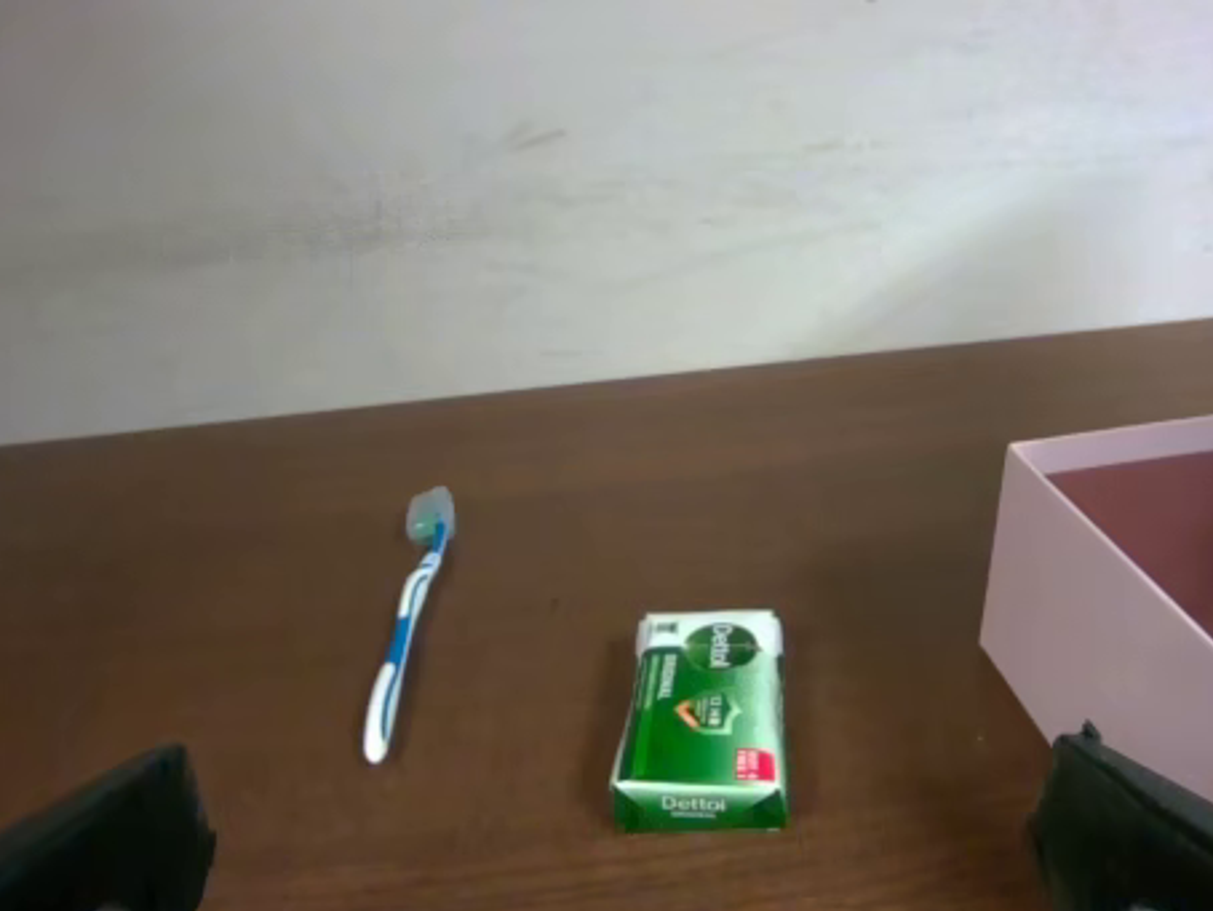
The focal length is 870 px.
Which is more close to camera, the toothbrush or the green packet?
Answer:
the green packet
Edge to edge, how wide is the green packet in meters? No need to be exact.
Answer:
0.05 meters
What's the distance between the toothbrush at <431, 522> and the green packet at <698, 765> in meters? No need to be exact.
Answer:
0.23 meters
